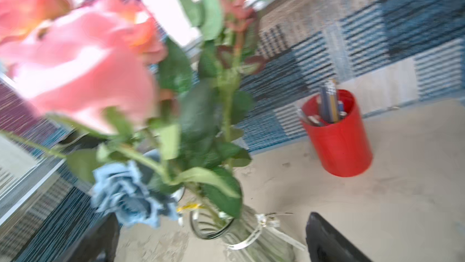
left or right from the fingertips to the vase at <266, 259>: right
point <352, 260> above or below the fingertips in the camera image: below
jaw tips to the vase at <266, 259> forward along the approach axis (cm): 12.6
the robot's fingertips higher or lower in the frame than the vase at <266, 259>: higher
